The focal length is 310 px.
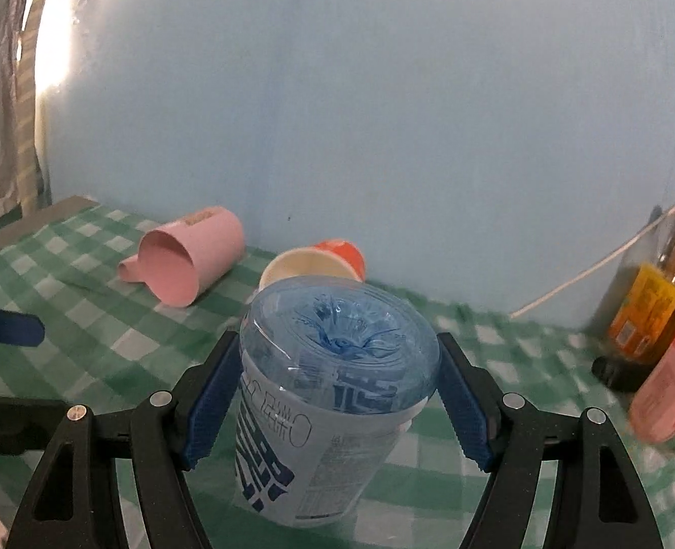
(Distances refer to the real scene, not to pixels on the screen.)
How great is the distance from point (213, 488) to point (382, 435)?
124mm

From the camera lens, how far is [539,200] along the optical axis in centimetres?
30.9

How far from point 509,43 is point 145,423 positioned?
413 mm

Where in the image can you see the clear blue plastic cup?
(323,400)

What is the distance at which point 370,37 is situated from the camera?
26.2cm

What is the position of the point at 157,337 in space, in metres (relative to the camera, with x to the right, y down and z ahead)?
(-0.147, 0.053, 0.223)

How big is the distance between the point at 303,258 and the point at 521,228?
0.268 m

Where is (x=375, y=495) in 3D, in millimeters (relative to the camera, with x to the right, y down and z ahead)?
(23, 136, 156)

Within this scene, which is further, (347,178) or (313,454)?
(347,178)

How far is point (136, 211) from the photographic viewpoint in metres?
0.407

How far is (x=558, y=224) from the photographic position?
31.6 centimetres

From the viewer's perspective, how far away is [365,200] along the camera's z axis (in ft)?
1.144

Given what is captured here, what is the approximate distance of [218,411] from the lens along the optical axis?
0.087 meters

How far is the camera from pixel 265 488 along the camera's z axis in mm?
103

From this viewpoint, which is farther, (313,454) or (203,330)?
(203,330)

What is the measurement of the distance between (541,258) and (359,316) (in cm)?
34.3

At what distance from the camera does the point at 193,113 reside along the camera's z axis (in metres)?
0.328

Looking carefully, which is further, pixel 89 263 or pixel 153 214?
pixel 153 214
